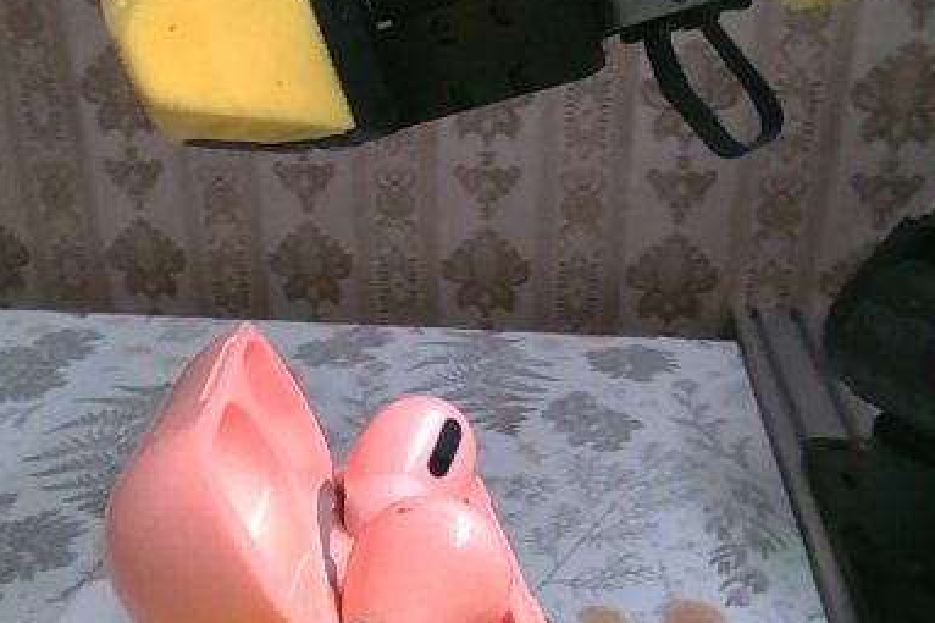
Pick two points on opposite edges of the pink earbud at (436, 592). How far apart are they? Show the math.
Actual span ≈ 1.4 cm
Endpoints: (342, 592), (509, 592)
Apparent span = 509 − 342 = 167 px
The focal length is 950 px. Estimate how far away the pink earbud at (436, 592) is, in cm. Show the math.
Depth = focal length × actual span ÷ apparent span = 950 × 1.4 ÷ 167 = 8.0 cm
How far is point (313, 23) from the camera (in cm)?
20.5
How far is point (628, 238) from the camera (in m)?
0.708
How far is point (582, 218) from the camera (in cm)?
70.6
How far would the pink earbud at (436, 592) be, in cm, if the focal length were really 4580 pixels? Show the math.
Depth = focal length × actual span ÷ apparent span = 4580 × 1.4 ÷ 167 = 38.4 cm
